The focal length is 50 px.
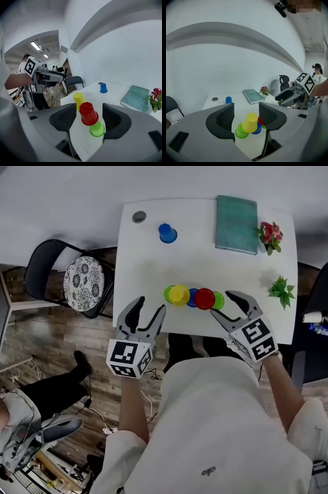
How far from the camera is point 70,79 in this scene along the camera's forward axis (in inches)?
47.39

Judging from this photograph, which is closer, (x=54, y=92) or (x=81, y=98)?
(x=81, y=98)

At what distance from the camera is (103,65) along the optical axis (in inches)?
21.38

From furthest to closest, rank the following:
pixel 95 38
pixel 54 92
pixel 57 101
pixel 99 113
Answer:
pixel 54 92, pixel 57 101, pixel 95 38, pixel 99 113

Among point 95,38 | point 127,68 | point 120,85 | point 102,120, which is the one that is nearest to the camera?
point 102,120

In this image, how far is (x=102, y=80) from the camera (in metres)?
0.64

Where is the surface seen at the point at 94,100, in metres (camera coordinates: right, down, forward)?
(0.102, 0.160, 0.359)

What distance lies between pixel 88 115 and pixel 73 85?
264.6 cm

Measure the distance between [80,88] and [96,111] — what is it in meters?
1.17

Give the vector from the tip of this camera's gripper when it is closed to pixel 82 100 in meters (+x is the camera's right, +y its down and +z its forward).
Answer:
(-0.007, 0.040, 0.113)

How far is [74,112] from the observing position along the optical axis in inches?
3.52

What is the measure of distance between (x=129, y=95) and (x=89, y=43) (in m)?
0.80

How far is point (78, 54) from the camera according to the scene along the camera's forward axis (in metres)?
1.08

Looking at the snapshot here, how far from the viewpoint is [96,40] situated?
0.49m

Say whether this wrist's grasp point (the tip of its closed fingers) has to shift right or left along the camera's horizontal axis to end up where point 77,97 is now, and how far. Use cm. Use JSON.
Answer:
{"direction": "left", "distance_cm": 2.7}

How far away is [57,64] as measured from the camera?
5459 mm

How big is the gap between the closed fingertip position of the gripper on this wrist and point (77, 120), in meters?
0.24

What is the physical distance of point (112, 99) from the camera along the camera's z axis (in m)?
0.30

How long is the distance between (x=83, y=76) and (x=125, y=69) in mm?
994

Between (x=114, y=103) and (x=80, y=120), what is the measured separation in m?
0.25

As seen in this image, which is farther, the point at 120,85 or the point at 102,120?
the point at 120,85

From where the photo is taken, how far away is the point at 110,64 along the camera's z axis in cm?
45.7

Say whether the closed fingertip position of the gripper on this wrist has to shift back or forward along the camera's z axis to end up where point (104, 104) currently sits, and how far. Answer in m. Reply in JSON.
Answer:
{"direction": "back", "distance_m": 0.030}

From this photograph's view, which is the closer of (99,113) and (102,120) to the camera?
(102,120)

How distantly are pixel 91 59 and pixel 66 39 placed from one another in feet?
2.74

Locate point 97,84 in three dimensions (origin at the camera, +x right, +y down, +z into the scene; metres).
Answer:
(0.211, 0.047, 0.585)

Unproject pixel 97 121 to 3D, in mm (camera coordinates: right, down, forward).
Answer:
(59, 164, 149)
